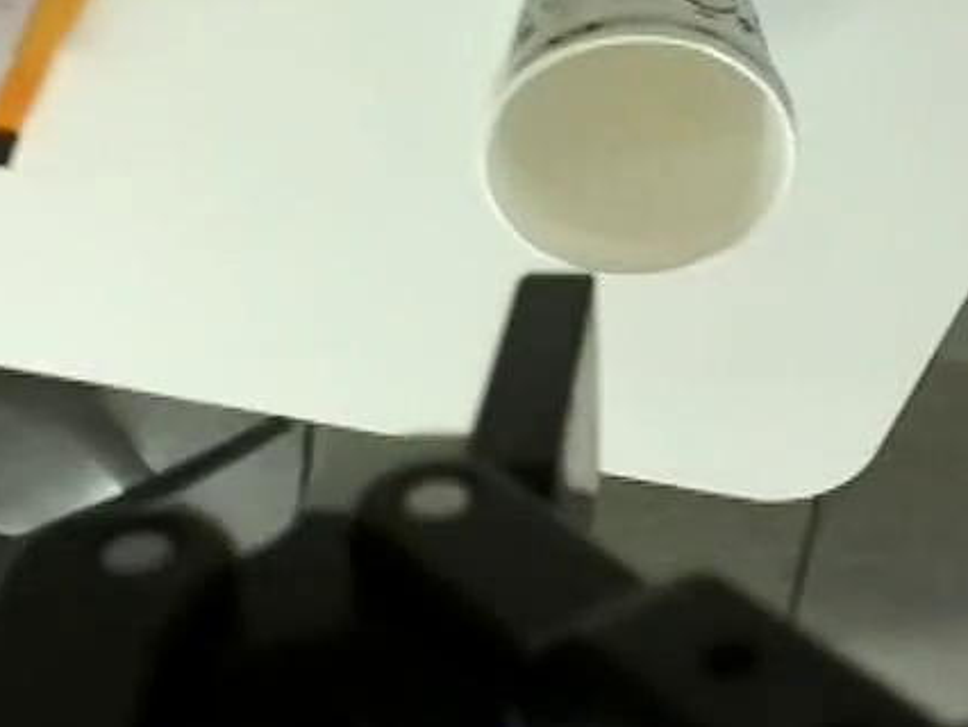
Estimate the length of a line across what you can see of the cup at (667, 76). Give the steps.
Physical size ≈ 7.9 cm
Endpoints: (515, 30), (793, 115)
Apparent size = √((793 − 515)² + (115 − 30)²) = 291 px
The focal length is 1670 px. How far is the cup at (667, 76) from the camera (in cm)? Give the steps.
Depth = focal length × physical size / apparent size = 1670 × 7.9 / 291 = 45.3 cm
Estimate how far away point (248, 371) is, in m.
0.672
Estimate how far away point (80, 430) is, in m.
1.808
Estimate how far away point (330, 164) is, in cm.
60.7
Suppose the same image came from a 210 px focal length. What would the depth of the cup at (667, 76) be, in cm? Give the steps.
Depth = focal length × physical size / apparent size = 210 × 7.9 / 291 = 5.7 cm
